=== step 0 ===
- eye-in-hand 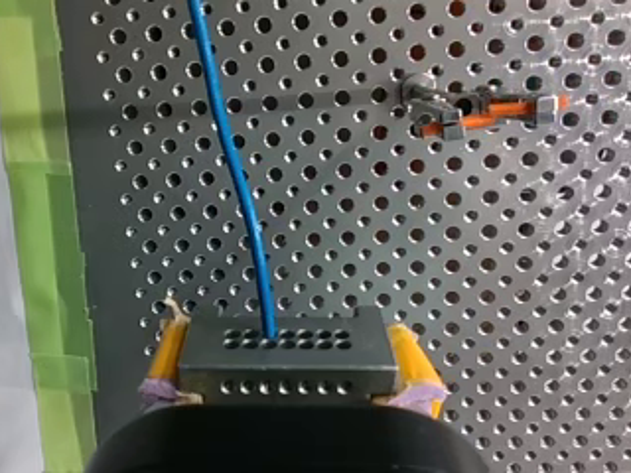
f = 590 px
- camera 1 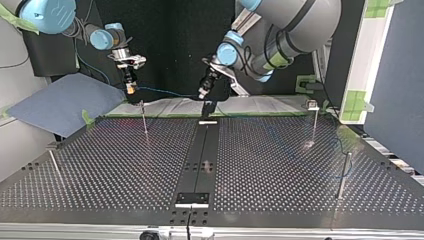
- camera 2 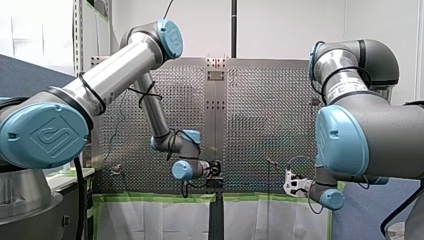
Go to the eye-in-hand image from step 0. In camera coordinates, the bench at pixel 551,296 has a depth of 36 centimeters.
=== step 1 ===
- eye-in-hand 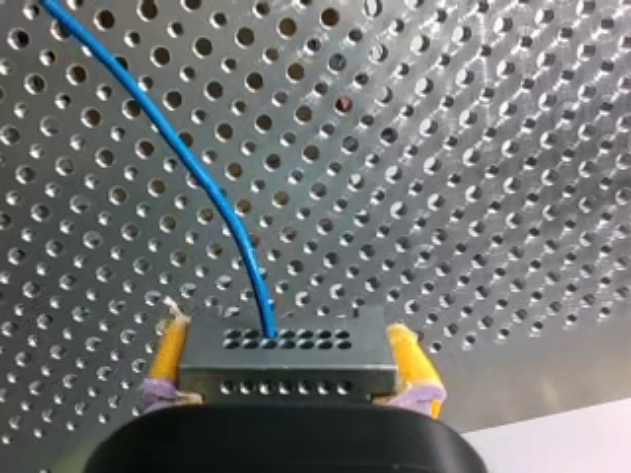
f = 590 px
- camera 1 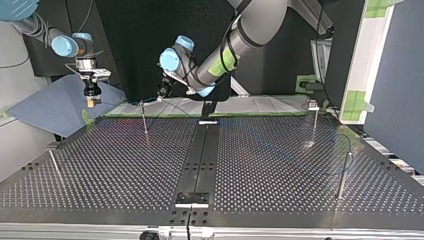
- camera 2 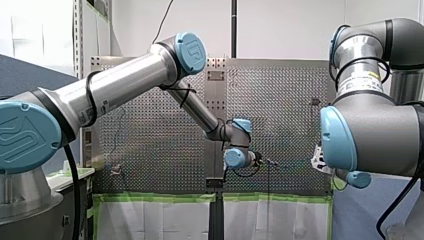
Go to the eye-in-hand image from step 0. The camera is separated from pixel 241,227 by 35 centimeters.
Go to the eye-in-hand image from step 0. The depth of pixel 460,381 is 37 centimeters.
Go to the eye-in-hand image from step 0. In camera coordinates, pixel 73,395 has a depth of 39 centimeters.
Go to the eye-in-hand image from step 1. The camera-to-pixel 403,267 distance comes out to 33 centimeters.
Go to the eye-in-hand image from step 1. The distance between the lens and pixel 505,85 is 30 centimeters.
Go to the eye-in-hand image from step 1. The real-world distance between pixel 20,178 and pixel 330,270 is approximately 17 centimeters.
